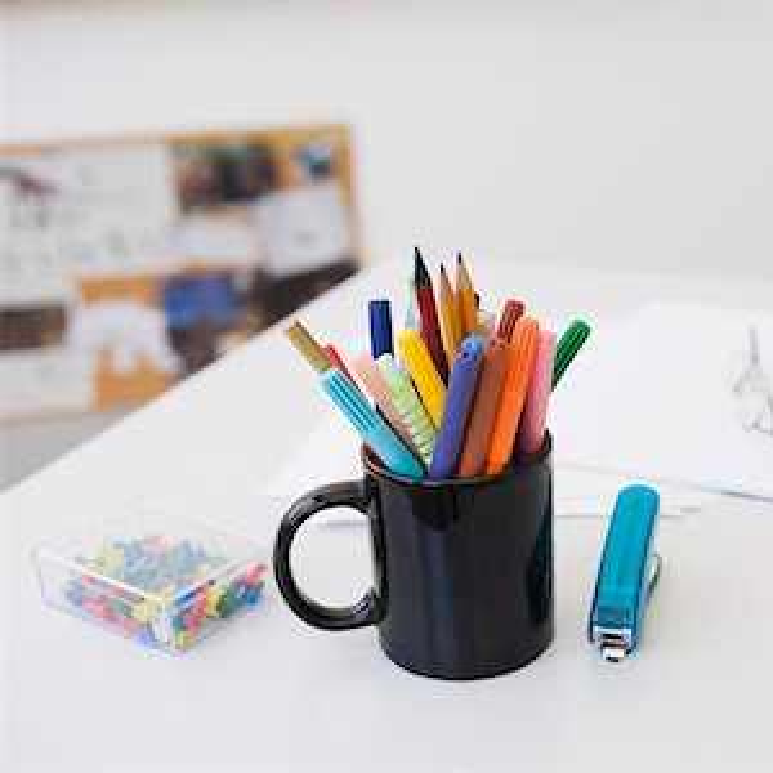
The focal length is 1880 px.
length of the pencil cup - 11.7cm
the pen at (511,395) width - 1.0cm
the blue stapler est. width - 2.5cm
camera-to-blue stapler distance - 82.7cm
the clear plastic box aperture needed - 6.4cm
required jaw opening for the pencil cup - 8.2cm
